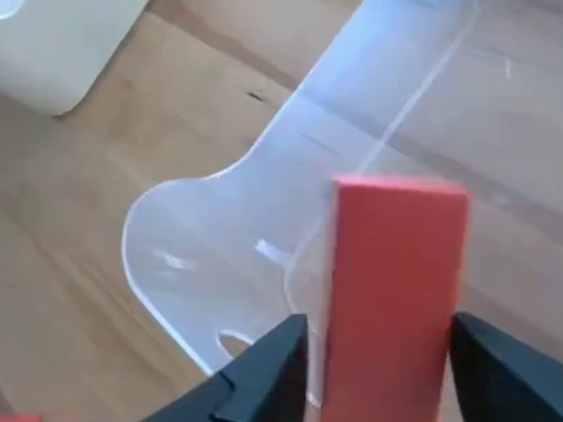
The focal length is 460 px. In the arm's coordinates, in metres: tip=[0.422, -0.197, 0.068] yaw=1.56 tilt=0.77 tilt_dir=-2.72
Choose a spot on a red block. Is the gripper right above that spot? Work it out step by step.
Red block: at (395, 303)
Where the gripper would land: (383, 331)
Offset right in the picture ≈ 0.007 m
Offset up in the picture ≈ 0.003 m
Picture right, in the arm's axes = (cos(yaw), sin(yaw)) = (cos(1.56), sin(1.56)) = (0.011, 1.000)
Picture up, in the arm's axes = (-sin(yaw), cos(yaw)) = (-1.000, 0.011)
Move = offset right * picture right + offset up * picture up = 0.007 * (0.011, 1.000) + 0.003 * (-1.000, 0.011) = (-0.003, 0.007) m
New position = tip + move = (0.422, -0.197) + (-0.003, 0.007) = (0.419, -0.190) m
Distance to move = sqrt((-0.003)^2 + 0.007^2) = 0.008 m
Lined up (within 0.02 m)? 0.008 < 0.02, so yes
